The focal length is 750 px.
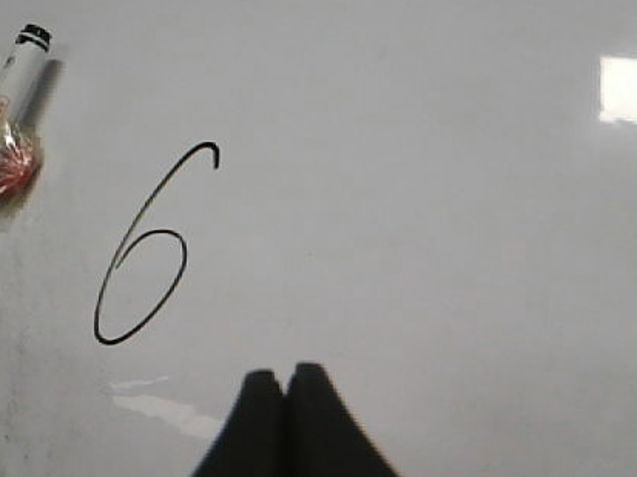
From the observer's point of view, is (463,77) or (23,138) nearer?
(463,77)

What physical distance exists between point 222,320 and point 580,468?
0.137 metres

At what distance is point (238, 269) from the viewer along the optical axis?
0.299m

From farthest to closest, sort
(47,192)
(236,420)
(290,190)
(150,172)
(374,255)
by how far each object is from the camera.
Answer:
(47,192) → (150,172) → (290,190) → (374,255) → (236,420)

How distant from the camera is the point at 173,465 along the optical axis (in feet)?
0.935

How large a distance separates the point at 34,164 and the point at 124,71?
2.53 inches

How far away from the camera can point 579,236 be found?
24.5cm

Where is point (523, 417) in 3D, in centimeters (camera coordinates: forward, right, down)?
(23.6, 6.3, 5.5)

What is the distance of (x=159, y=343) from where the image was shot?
11.99 inches

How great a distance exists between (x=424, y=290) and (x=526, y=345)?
0.038 m

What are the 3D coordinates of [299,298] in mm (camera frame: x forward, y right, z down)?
(282, -7, 22)

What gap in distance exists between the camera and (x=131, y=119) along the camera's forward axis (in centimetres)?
35.2

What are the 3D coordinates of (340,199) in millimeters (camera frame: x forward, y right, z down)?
(288, 8, -15)

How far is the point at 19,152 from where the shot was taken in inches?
14.40

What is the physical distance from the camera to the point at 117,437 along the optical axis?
300mm

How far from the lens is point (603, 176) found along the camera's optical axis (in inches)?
9.77

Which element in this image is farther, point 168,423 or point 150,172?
point 150,172

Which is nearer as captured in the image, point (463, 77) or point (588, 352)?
point (588, 352)

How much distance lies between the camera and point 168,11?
0.366 m

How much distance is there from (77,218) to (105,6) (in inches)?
4.70

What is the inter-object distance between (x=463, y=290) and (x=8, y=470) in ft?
0.677

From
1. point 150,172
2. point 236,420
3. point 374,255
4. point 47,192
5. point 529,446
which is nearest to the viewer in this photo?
point 236,420

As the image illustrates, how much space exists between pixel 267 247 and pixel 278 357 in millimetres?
44
